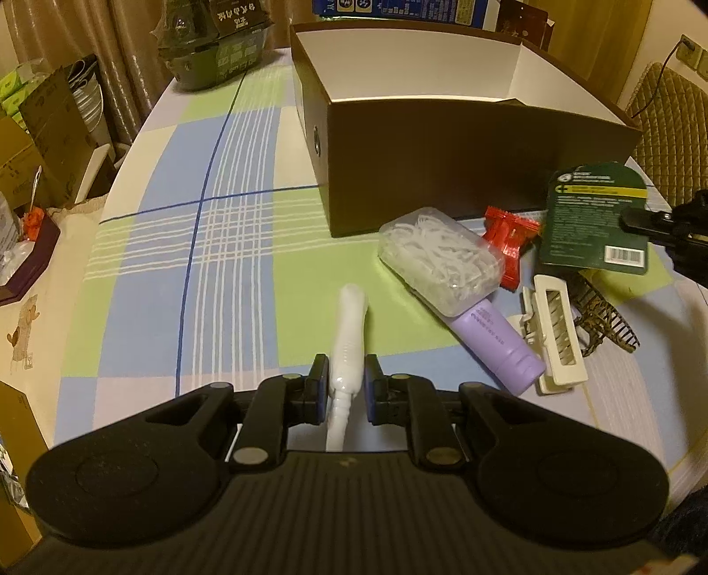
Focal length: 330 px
**Question:** From where this photo was taken, how far away is the surface at (323, 469)? Reply in plain English.
**Answer:** Maybe 2.3 in.

**Question:** Where along the depth axis is the surface at (587, 127), counting from the camera? Reply in plain English.
**Answer:** 8.2 in.

**Question:** Kindly provide the distance between the surface at (587, 127) and the surface at (386, 330). Reply in plain English.
**Answer:** 9.8 in or so.

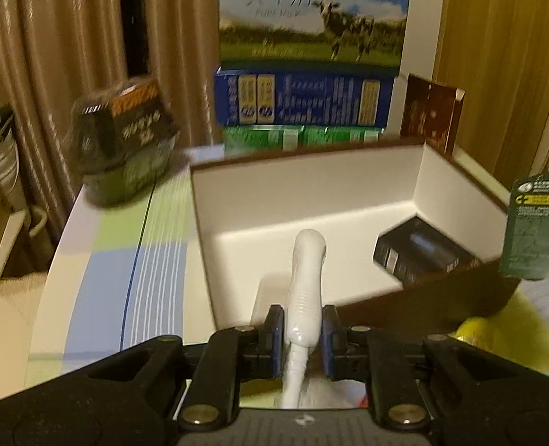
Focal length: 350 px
**Question:** From where this photo was taken, how far away is the surface at (17, 188)? Reply in plain English.
**Answer:** Maybe 47.3 in.

**Question:** Where along the depth axis is the surface at (367, 22), counting from the camera? Reply in plain English.
**Answer:** 17.2 in.

**Question:** Kindly provide the distance between the surface at (55, 279) and the surface at (247, 188). Reply in plain English.
**Answer:** 11.8 in or so.

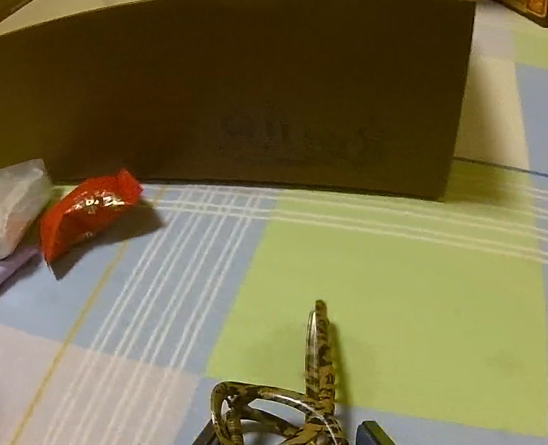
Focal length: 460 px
**Question:** From where this photo was taken, how far away is the surface at (196, 317)? Reply in plain English.
**Answer:** Maybe 8.3 in.

**Question:** Where along the depth axis is the surface at (340, 177), counting from the camera? Reply in plain English.
**Answer:** 10.0 in.

**Question:** Kindly provide the distance between the surface at (286, 444) and the surface at (340, 177). Reply in plain English.
**Answer:** 6.3 in or so.

